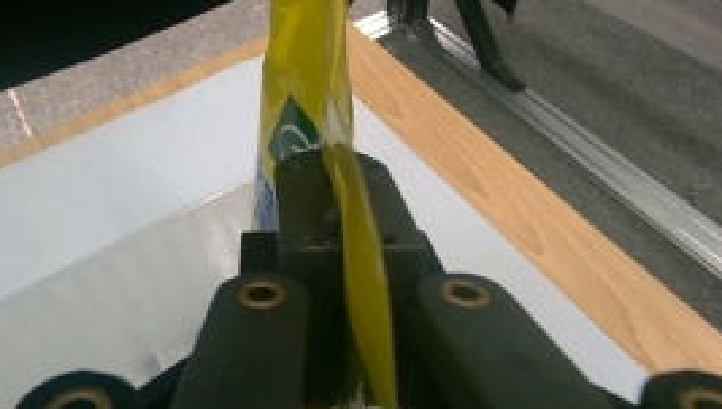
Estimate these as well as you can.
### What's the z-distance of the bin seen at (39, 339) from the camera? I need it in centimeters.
Roughly 25.3 cm from the viewpoint.

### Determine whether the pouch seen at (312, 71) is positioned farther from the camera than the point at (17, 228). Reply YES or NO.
NO

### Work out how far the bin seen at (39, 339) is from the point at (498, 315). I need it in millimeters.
Straight line: 249 mm.

